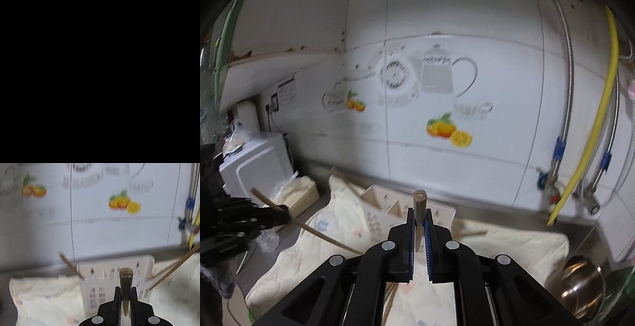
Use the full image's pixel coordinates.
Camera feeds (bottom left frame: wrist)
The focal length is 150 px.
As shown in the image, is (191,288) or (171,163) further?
(191,288)

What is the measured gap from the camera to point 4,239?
13.31 inches

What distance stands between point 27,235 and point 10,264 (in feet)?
0.35

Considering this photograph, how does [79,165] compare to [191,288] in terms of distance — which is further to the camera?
[191,288]

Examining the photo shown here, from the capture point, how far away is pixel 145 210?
0.41 metres

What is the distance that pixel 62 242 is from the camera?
1.288ft

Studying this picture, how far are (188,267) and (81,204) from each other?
47.3cm

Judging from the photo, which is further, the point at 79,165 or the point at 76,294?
the point at 76,294

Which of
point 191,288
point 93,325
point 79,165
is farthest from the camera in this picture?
point 191,288

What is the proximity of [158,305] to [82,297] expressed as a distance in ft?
0.77

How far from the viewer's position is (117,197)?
0.38 m

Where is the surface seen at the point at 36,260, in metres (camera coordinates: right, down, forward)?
(-0.184, 0.043, 0.393)

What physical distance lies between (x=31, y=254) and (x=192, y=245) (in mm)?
591

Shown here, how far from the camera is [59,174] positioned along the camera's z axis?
1.031ft

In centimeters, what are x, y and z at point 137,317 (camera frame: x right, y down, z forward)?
(2.1, 4.4, 7.8)

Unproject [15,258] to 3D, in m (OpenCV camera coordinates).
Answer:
(-0.246, 0.034, 0.371)

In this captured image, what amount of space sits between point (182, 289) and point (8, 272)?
0.57 metres

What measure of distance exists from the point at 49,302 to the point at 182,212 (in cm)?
52.9

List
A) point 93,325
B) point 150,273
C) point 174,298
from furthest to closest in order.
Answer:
1. point 174,298
2. point 150,273
3. point 93,325

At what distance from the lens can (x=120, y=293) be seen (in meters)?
0.11

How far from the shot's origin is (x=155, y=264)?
1.575 feet

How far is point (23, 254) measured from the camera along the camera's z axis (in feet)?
1.23

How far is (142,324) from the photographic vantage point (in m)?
0.07
